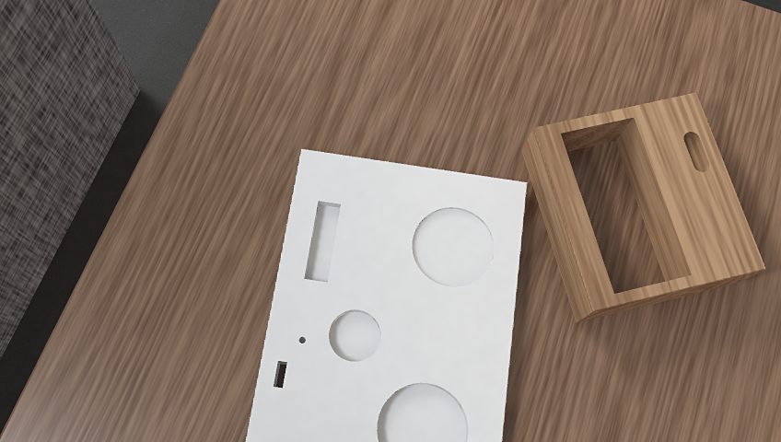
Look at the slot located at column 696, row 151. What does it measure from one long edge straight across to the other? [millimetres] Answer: 11 mm
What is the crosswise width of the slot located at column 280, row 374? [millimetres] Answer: 6 mm
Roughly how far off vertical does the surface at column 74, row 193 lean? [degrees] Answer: 0 deg
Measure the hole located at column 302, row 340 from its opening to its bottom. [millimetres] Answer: 5 mm
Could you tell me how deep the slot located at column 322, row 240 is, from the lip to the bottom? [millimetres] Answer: 8 mm
